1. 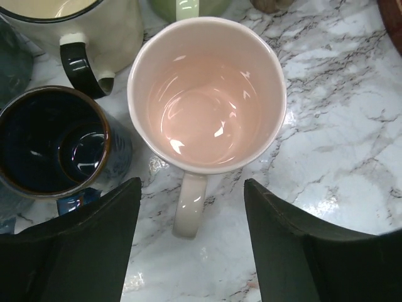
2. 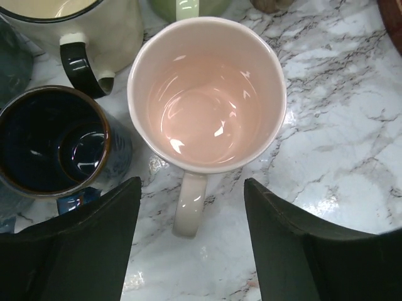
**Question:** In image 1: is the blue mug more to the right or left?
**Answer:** left

